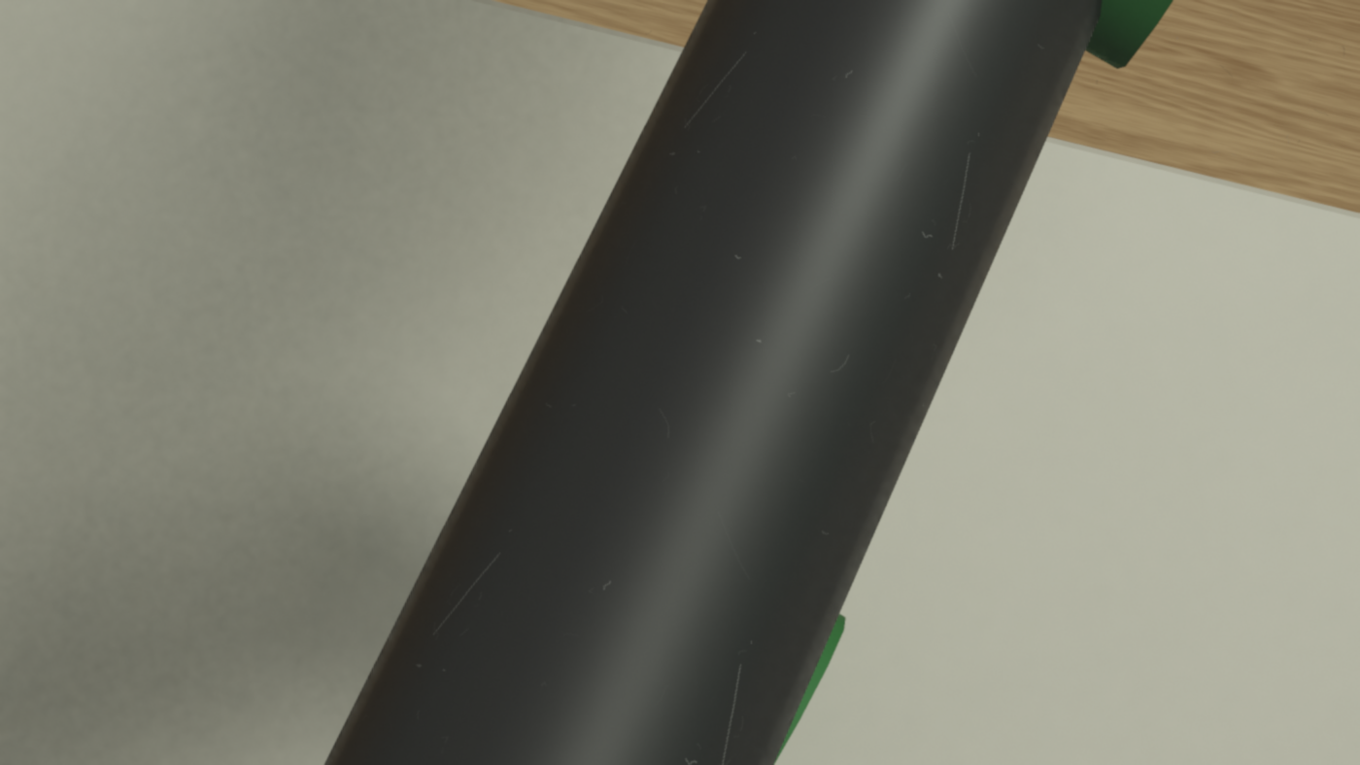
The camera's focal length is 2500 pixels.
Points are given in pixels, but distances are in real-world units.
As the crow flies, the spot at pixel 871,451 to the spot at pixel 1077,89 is 123 cm.
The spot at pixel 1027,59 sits 29 cm from the camera.
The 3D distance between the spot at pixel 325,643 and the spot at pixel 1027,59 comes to 44 cm.
